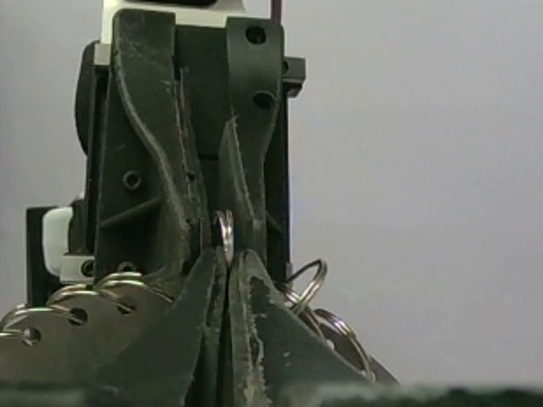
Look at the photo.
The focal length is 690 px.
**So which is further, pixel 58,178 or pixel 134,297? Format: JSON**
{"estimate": "pixel 58,178"}

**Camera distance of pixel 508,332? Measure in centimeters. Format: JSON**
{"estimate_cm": 81.9}

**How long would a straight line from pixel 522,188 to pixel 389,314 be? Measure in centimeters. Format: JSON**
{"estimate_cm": 21.1}

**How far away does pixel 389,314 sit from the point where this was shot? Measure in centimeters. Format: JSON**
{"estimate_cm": 82.3}

